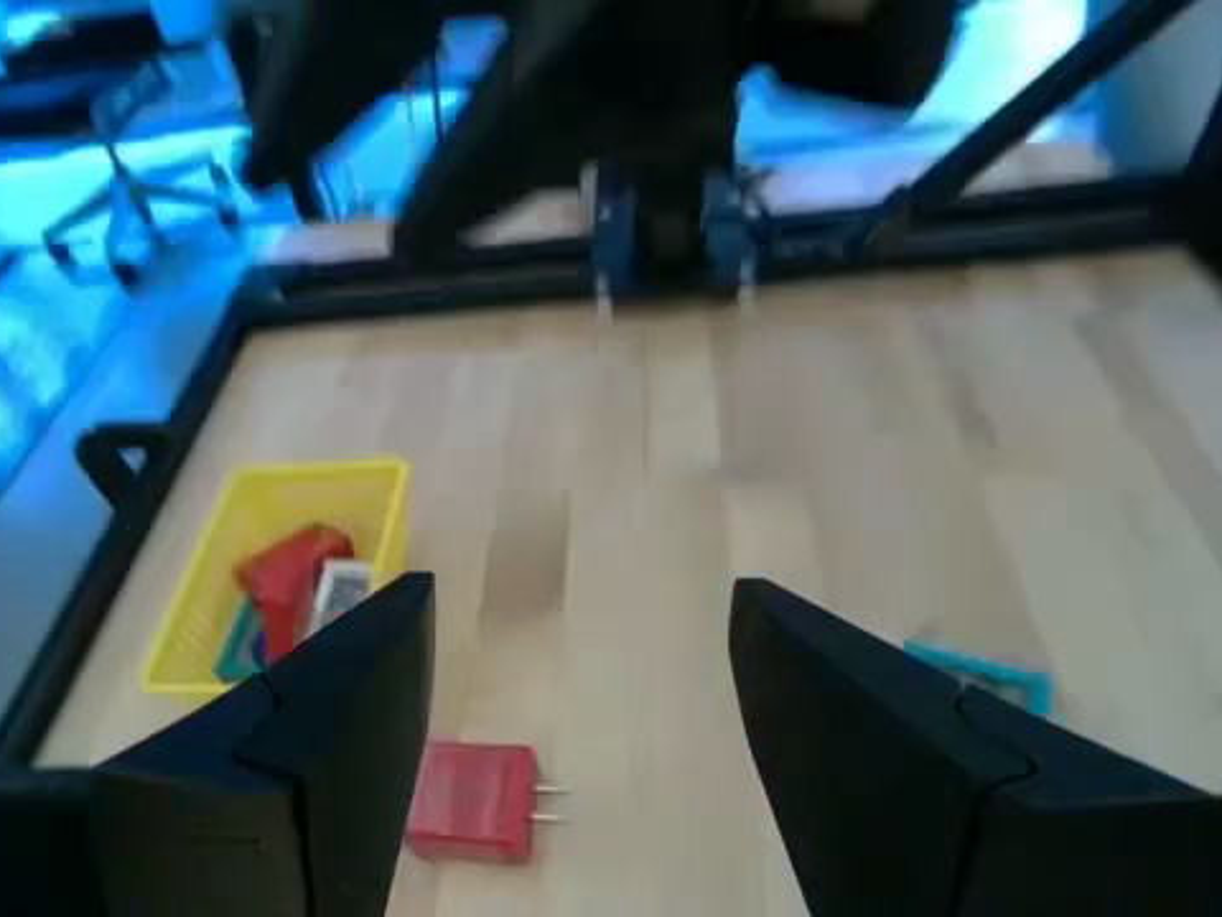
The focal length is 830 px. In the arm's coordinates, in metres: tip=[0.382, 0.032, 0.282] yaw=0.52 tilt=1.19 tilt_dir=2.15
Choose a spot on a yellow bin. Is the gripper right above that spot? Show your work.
Yellow bin: at (281, 574)
Where the gripper would land: below the image
Gap right in the image ~ -0.179 m
Gap up in the image ~ 0.237 m
Image right, in the arm's axes = (cos(yaw), sin(yaw)) = (cos(0.52), sin(0.52)) = (0.868, 0.497)
Image up, in the arm's axes = (-sin(yaw), cos(yaw)) = (-0.497, 0.868)
Move = gap right * image right + gap up * image up = -0.179 * (0.868, 0.497) + 0.237 * (-0.497, 0.868) = (-0.273, 0.117) m
New position = tip + move = (0.382, 0.032) + (-0.273, 0.117) = (0.109, 0.149) m
Length of the move = sqrt((-0.273)**2 + 0.117**2) = 0.297 m
Lined up (within 0.02 m)? 0.297 >= 0.02, so no
